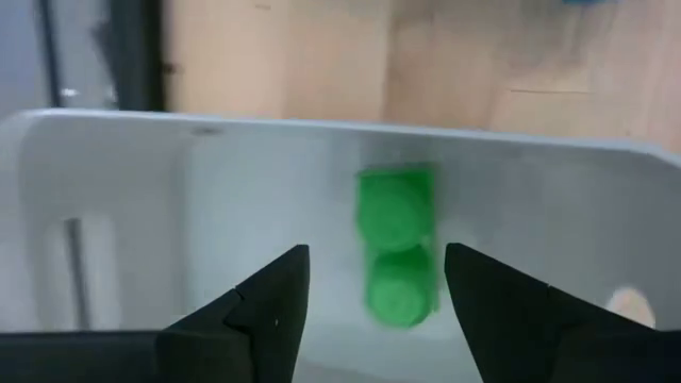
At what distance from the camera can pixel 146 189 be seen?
16.0 centimetres

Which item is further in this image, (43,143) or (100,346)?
(43,143)

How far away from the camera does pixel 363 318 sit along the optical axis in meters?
0.172

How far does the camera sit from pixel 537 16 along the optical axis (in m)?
0.133

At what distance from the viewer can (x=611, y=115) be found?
134 mm

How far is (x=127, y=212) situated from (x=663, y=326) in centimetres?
23.6

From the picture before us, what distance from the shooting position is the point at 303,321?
94mm

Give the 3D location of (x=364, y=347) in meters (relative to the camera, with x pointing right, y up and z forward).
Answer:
(0.011, -0.077, 0.173)

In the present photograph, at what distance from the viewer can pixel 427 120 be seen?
149 mm

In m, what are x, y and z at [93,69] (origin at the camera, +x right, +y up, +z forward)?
(-0.135, 0.068, 0.184)

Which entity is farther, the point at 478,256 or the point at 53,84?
the point at 53,84

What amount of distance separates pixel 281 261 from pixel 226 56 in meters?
0.119

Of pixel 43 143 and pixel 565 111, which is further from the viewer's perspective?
pixel 565 111

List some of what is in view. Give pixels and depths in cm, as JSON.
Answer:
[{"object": "green brick", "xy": [396, 261], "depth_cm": 12.7}, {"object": "white-grey bin", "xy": [213, 181], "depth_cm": 18.0}]

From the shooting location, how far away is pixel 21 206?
11.3 centimetres

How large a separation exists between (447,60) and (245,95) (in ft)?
0.307

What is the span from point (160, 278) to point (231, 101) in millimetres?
93

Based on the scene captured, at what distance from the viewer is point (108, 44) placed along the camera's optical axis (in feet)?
0.582
